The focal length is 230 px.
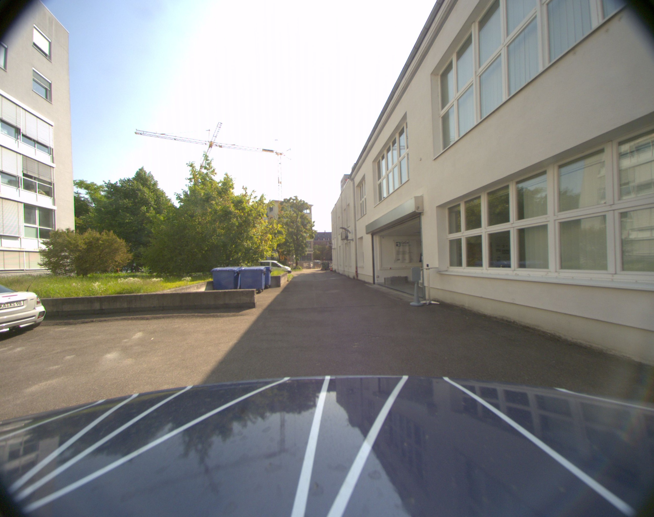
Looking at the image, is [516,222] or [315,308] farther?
[315,308]

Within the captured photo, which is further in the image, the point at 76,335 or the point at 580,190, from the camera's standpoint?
the point at 76,335

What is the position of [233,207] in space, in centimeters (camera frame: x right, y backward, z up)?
(-628, -1525, 353)

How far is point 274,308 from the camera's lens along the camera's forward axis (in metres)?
8.16

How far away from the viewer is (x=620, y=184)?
349 cm

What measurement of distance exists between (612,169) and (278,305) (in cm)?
881

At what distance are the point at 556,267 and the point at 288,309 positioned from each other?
6.80 meters

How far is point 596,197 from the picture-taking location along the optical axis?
12.4 ft

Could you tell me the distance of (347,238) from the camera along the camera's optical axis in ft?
63.2

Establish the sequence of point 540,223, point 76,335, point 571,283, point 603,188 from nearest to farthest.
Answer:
point 603,188, point 571,283, point 540,223, point 76,335

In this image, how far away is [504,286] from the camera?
15.7 feet

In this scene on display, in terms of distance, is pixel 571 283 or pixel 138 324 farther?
pixel 138 324

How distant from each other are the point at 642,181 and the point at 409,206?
544 centimetres

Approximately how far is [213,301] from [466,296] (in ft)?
23.6

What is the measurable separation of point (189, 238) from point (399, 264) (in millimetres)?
13256

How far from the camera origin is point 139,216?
25.6 m

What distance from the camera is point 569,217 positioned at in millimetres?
4201

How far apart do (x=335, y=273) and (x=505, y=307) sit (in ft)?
79.8

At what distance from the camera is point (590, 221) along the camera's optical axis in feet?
11.9

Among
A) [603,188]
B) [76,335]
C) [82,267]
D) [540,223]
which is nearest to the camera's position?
[603,188]

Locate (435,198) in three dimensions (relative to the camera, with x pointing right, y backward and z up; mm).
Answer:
(3420, -7318, 1990)

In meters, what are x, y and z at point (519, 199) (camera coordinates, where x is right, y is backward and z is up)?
(4.59, -5.52, 1.47)

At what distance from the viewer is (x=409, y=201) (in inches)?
359
